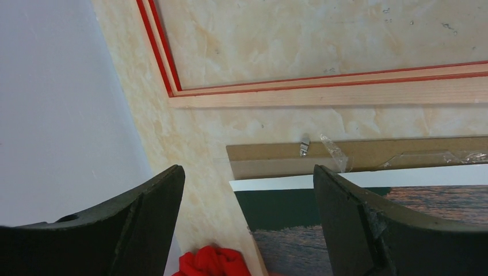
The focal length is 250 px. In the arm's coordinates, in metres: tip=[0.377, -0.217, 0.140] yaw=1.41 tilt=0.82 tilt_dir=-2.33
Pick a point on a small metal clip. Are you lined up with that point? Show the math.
Small metal clip: at (305, 140)
Spot straight below the gripper: (331, 119)
Offset right in the image ~ -0.022 m
Offset up in the image ~ -0.028 m
Image right, in the arm's axes = (cos(yaw), sin(yaw)) = (cos(1.41), sin(1.41)) = (0.160, 0.987)
Image up, in the arm's axes = (-sin(yaw), cos(yaw)) = (-0.987, 0.160)
Move = offset right * image right + offset up * image up = -0.022 * (0.160, 0.987) + (-0.028) * (-0.987, 0.160) = (0.024, -0.026) m
Goal = tip + move = (0.377, -0.217) + (0.024, -0.026) = (0.401, -0.243) m
Distance to move = sqrt(0.024**2 + (-0.026)**2) = 0.035 m
Lined up (within 0.02 m)? 0.035 >= 0.02, so no
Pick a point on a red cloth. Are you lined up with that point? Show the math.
Red cloth: at (216, 261)
Spot straight below the gripper: (331, 119)
Offset right in the image ~ -0.139 m
Offset up in the image ~ -0.275 m
Image right, in the arm's axes = (cos(yaw), sin(yaw)) = (cos(1.41), sin(1.41)) = (0.160, 0.987)
Image up, in the arm's axes = (-sin(yaw), cos(yaw)) = (-0.987, 0.160)
Move = offset right * image right + offset up * image up = -0.139 * (0.160, 0.987) + (-0.275) * (-0.987, 0.160) = (0.249, -0.181) m
Goal = tip + move = (0.377, -0.217) + (0.249, -0.181) = (0.626, -0.398) m
Distance to move = sqrt(0.249**2 + (-0.181)**2) = 0.308 m
Lined up (within 0.02 m)? 0.308 >= 0.02, so no
